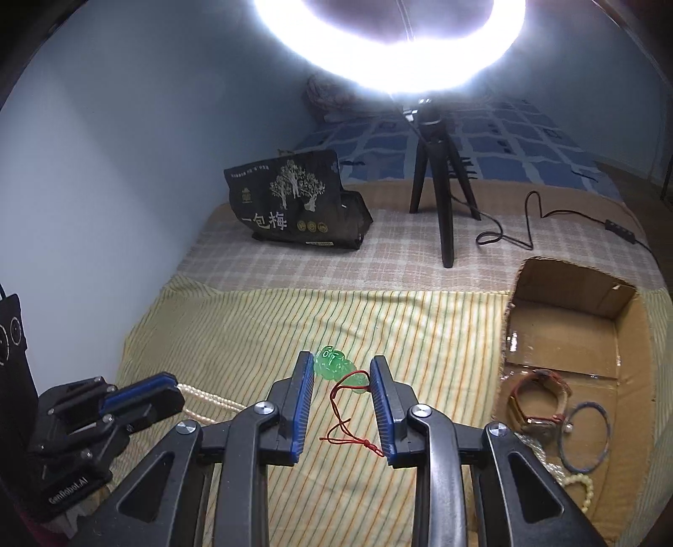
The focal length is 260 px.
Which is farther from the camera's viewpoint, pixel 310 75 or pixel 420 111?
pixel 310 75

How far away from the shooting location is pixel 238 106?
0.57 m

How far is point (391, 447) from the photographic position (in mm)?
65

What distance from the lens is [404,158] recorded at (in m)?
0.53

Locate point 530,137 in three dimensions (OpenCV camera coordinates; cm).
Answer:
(56.5, -45.7, 49.9)

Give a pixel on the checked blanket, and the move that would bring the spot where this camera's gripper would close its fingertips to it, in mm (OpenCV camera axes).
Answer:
[336,264], offset (-4, -75, 229)

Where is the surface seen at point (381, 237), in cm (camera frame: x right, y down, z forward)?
(6.2, -8.0, 36.9)

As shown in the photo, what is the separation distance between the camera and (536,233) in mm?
285

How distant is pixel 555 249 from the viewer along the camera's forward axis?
0.26 m

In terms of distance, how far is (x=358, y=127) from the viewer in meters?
0.78

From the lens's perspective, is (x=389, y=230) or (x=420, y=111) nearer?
(x=420, y=111)

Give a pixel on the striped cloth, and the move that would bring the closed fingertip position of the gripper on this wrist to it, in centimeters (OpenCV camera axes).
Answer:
(252,328), offset (-11.6, 1.2, 19.9)

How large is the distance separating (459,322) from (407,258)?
0.12 meters

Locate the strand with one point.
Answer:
[210, 398]

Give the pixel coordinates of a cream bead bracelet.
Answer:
(584, 479)

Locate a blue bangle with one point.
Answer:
(584,438)

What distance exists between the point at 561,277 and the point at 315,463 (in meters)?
0.30

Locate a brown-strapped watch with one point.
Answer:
(538, 399)

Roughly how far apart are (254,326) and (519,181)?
1.755 feet

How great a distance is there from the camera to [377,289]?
0.31 meters

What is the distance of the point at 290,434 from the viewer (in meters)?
0.07

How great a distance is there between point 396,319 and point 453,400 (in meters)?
0.11
